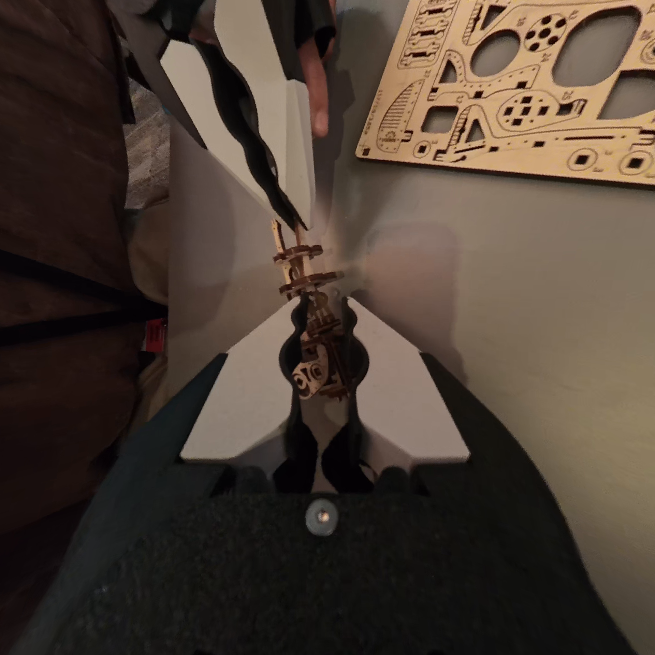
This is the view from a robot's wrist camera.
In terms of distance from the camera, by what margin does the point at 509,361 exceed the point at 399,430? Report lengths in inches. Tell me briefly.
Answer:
2.5in.
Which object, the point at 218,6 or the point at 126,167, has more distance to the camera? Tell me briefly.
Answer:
the point at 126,167
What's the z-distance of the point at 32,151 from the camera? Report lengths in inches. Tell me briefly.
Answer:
Its depth is about 10.1in.
